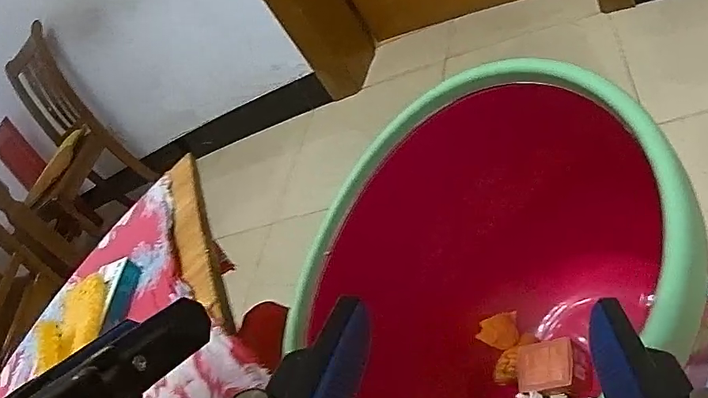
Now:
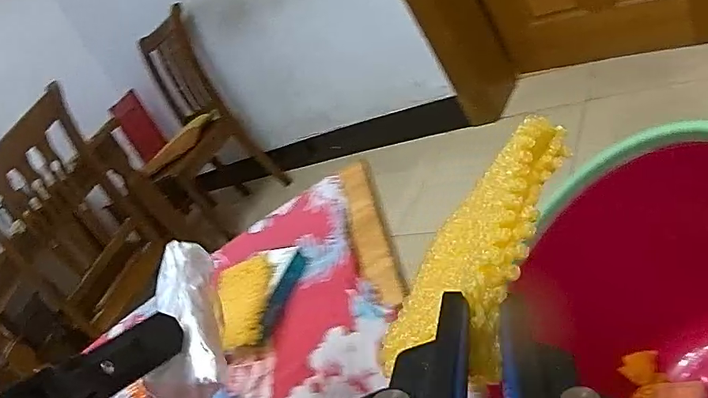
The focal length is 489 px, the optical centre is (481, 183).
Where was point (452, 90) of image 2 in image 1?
[309, 67]
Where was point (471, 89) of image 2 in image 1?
[328, 63]
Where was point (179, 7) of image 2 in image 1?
[38, 24]
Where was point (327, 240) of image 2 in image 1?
[156, 245]
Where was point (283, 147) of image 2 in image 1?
[156, 151]
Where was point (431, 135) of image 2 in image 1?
[295, 116]
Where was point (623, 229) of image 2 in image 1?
[443, 189]
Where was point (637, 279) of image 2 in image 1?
[474, 240]
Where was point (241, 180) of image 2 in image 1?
[122, 192]
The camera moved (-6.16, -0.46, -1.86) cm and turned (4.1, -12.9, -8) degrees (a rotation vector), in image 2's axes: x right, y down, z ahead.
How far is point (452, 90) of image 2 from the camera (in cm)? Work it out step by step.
Match in image 1: (309, 67)
Lens distortion: too large to triangulate
Depth by eye ~ 159.3 cm
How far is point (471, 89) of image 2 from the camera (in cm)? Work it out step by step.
Match in image 1: (328, 63)
Lens distortion: too large to triangulate
Depth by eye ~ 155.8 cm
